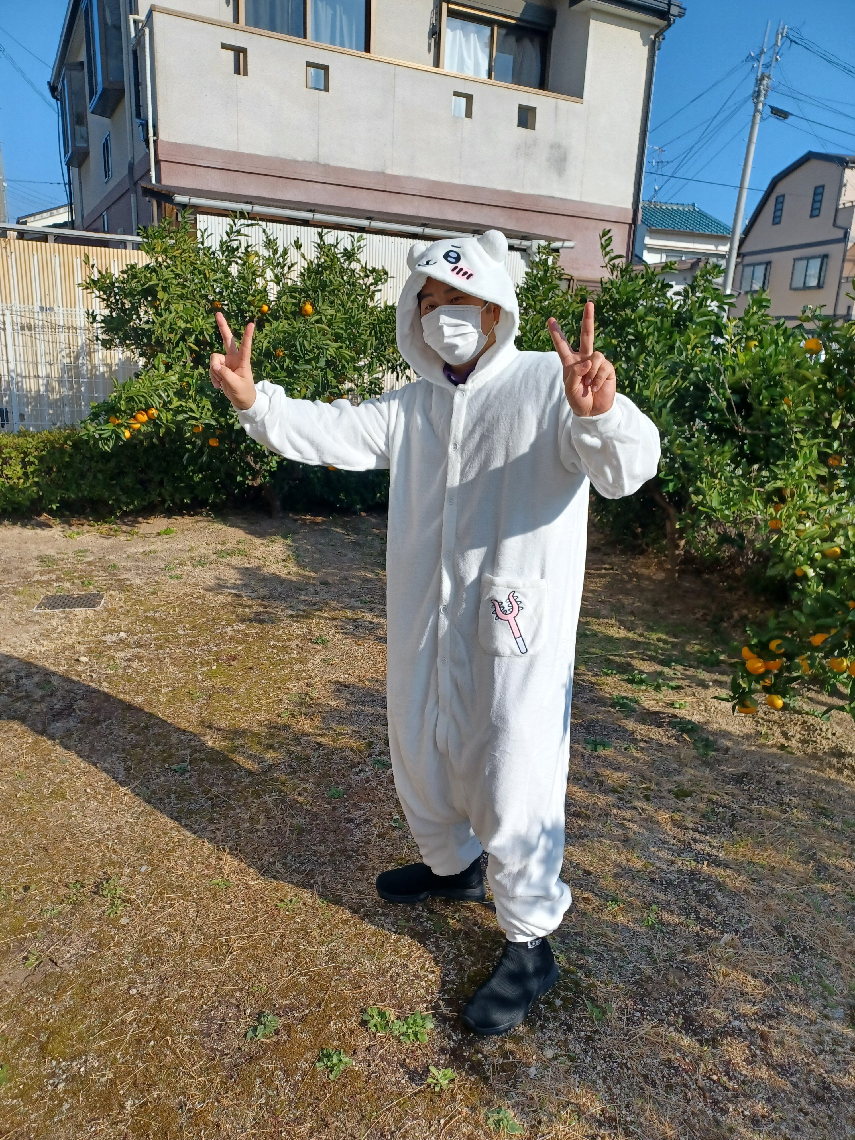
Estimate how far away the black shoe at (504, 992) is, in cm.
195.3
